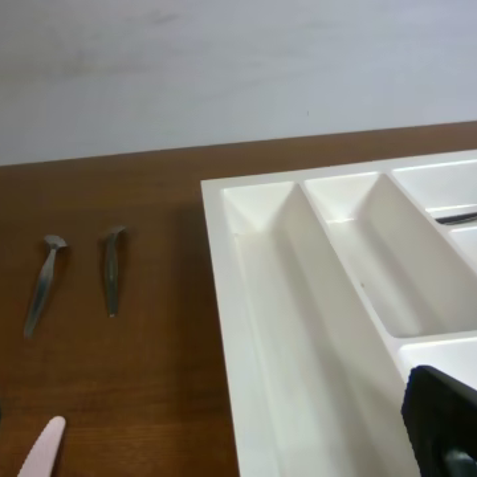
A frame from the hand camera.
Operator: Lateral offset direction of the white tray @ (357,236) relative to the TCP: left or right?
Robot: I'm going with right.
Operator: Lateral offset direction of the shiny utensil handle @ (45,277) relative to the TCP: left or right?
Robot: I'm going with left.
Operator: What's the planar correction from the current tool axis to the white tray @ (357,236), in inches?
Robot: The alignment correction needed for the white tray @ (357,236) in the gripper's frame is 5.8 inches to the right and 4.2 inches down.
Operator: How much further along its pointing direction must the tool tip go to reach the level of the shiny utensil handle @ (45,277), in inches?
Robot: Around 10.5 inches to go.
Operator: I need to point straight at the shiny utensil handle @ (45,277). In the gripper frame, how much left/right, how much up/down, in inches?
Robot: Move the gripper 5.7 inches to the left and 5.2 inches down.
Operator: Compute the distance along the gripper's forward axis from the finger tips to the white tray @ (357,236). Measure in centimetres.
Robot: Something like 30.1 centimetres.
